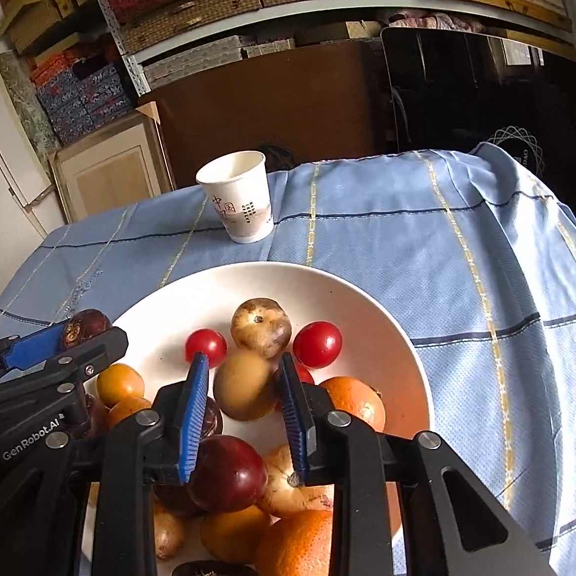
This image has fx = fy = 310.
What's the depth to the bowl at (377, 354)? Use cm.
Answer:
17.5 centimeters.
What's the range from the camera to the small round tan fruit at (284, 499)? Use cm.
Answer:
11.9 centimeters.
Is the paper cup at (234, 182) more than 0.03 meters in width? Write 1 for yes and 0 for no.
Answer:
1
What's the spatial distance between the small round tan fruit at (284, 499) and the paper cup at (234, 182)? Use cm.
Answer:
25.3 centimeters.
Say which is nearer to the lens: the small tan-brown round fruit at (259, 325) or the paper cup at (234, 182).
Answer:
The small tan-brown round fruit.
